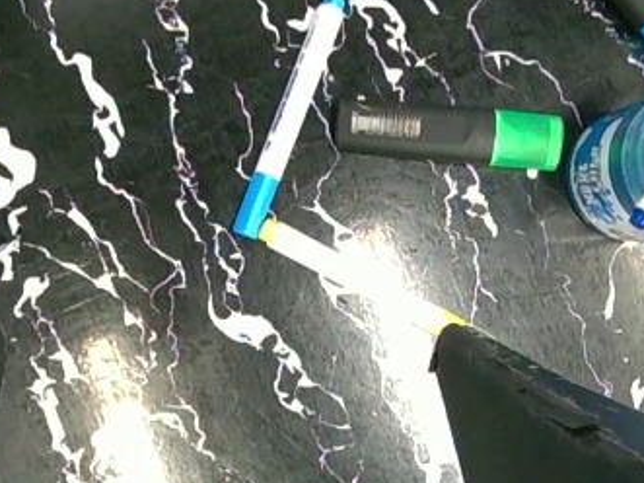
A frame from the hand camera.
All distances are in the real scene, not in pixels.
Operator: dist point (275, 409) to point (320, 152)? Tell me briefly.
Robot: Estimated: 125 millimeters.
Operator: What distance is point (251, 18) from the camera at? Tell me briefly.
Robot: 367 millimeters.
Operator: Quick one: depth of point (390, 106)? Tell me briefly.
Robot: Looks like 363 millimeters.
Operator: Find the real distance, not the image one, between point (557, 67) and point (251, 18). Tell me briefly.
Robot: Straight line: 152 millimeters.
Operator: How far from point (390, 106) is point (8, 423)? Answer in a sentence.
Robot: The distance is about 234 millimeters.
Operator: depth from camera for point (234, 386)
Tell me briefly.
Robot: Looks like 359 millimeters.
